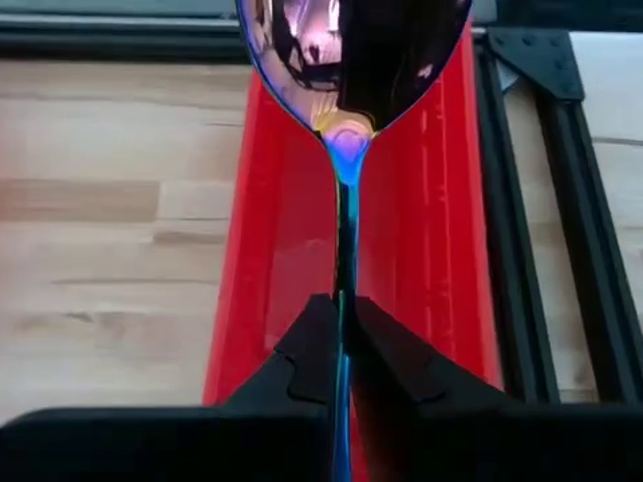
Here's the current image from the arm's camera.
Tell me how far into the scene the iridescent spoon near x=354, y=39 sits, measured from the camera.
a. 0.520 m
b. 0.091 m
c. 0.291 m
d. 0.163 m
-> b.
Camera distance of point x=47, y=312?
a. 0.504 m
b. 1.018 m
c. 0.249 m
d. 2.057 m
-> c.
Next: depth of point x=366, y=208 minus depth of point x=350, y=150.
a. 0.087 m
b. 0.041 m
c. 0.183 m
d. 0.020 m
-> c.
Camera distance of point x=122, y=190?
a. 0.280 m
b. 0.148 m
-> a.
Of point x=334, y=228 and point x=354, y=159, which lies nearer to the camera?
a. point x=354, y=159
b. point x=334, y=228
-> a.
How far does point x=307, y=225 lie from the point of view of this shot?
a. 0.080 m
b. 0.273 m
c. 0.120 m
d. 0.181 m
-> b.
